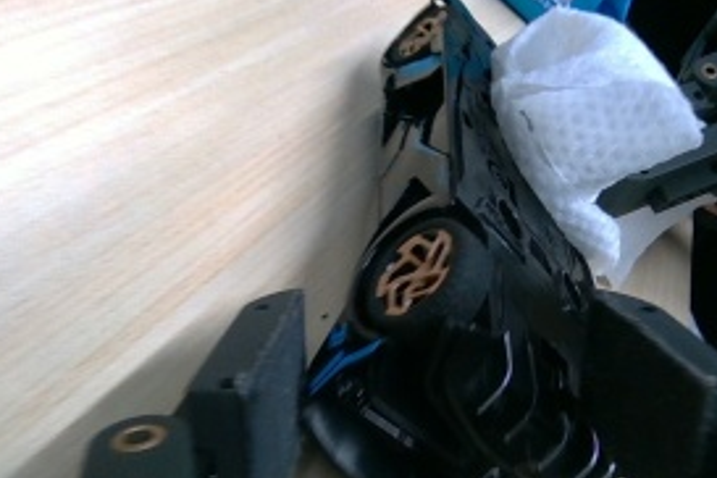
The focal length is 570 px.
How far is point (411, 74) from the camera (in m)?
0.16
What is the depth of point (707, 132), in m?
0.16
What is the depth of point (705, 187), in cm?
16.1
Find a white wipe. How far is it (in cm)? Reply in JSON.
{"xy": [594, 116], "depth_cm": 13.3}
